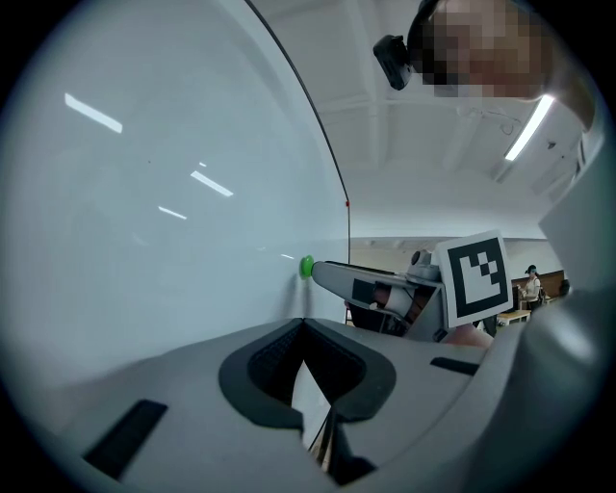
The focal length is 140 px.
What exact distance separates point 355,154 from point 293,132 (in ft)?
8.52

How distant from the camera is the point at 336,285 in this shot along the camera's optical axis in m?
0.15

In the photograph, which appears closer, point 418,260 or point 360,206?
point 418,260

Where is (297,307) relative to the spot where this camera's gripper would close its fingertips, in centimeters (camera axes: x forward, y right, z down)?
(5.6, -2.0, 2.0)

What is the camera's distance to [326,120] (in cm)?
159.9

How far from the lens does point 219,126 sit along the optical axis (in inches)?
2.78

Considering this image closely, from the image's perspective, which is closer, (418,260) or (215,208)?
(215,208)

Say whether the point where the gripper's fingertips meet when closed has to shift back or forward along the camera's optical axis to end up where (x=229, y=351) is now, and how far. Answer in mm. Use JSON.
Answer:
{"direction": "back", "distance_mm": 53}

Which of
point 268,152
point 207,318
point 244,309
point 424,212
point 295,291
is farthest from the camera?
point 424,212

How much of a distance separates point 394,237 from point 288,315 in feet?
8.20

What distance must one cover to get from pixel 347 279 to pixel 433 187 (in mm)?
3280

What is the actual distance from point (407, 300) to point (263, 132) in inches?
8.14

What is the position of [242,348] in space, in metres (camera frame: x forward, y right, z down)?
(0.061, -0.033, 0.052)

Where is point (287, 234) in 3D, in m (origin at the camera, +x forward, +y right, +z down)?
(0.149, -0.021, -0.013)

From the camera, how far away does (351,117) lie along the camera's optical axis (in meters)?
1.52

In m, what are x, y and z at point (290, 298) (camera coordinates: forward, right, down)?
(0.150, -0.019, 0.056)

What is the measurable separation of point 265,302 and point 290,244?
6.6cm

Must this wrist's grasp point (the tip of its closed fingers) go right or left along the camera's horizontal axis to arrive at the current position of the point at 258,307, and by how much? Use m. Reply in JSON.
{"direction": "left", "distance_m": 0.046}

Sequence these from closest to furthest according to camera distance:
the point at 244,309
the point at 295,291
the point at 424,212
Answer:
the point at 244,309
the point at 295,291
the point at 424,212

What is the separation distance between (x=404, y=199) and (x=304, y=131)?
2803mm

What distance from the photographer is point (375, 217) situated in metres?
2.38

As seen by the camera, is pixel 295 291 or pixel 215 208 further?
pixel 295 291

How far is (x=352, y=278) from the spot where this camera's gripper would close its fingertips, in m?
0.05

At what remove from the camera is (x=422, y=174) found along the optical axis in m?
2.19

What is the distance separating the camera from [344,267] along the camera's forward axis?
15.0 cm

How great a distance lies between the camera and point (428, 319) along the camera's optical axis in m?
0.10

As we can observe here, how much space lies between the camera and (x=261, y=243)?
0.11m
